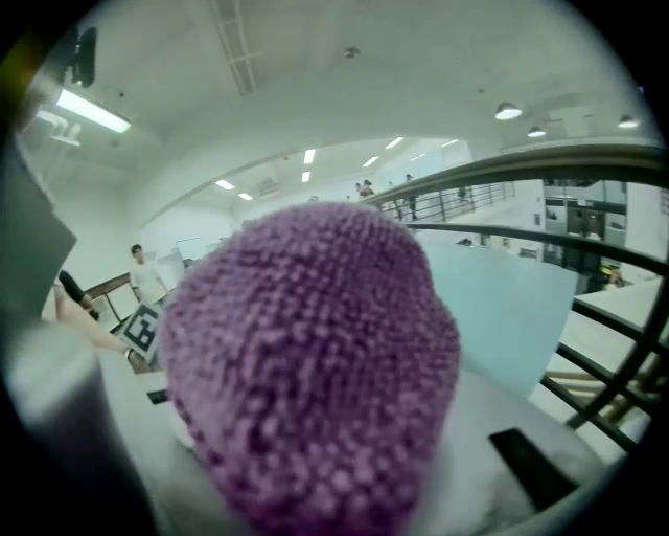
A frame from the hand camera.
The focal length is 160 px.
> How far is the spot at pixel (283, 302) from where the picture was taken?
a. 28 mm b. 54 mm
b
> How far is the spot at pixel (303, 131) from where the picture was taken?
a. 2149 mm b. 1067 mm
a
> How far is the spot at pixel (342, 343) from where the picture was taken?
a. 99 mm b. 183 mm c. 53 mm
c
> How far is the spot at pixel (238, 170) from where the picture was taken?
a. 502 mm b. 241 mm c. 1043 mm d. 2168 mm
d
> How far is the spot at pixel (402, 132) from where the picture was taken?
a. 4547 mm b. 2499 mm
b
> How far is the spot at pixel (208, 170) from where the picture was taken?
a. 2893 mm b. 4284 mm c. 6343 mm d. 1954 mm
d
